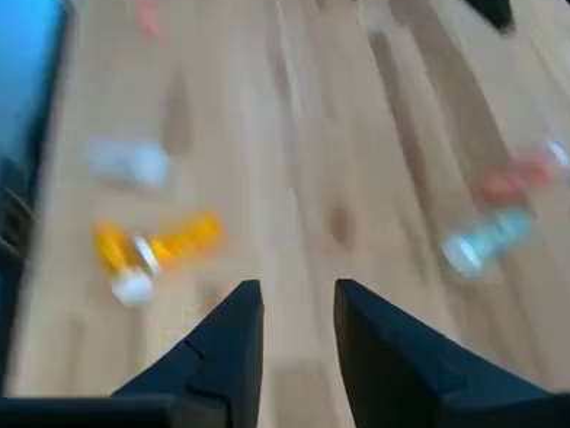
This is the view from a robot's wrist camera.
Q1. how far is the hand from the white cap at pixel column 133, row 281 at the finger tips
Tell me briefly.
A1. Estimated at 0.266 m.

